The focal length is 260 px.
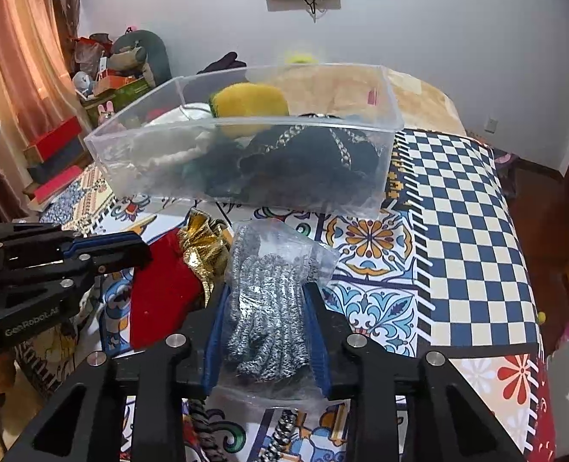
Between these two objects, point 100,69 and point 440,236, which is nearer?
point 440,236

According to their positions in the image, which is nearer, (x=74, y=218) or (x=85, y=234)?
(x=85, y=234)

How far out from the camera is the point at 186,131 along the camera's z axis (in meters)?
0.159

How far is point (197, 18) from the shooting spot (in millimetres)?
1211

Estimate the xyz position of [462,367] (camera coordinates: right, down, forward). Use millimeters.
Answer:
(97, 73, 104)

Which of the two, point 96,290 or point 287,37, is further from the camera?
point 287,37

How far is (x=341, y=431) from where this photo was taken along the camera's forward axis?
93 millimetres

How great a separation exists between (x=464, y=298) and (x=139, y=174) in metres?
0.267

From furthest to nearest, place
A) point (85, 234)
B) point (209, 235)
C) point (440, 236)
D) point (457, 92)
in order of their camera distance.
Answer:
point (457, 92) → point (85, 234) → point (440, 236) → point (209, 235)

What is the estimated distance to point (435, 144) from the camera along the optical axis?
24.4 centimetres

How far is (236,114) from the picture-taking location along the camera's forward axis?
6.35 inches

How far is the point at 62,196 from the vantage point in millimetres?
279

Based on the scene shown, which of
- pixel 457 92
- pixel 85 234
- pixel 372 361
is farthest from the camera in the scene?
pixel 457 92

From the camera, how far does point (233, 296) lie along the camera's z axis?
0.113m

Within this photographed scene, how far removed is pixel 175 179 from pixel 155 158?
0.025 m

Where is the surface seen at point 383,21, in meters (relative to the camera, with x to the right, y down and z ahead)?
(0.580, -1.153, 1.056)

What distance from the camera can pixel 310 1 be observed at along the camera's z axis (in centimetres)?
106.4

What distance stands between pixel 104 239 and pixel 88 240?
1.1cm

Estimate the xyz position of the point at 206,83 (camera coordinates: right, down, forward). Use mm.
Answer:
(-94, -183, 283)

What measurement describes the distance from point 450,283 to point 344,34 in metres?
1.562

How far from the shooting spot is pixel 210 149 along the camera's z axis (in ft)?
0.548

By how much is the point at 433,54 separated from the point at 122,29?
6.955 ft

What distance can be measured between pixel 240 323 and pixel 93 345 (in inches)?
4.51
